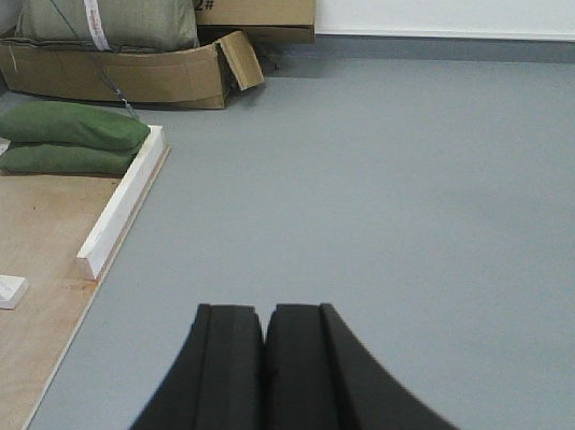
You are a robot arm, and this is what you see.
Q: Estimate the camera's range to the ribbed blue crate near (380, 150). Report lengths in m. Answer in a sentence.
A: I can't tell, because I don't see any ribbed blue crate.
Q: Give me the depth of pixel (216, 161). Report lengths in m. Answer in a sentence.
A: That's 1.80 m.
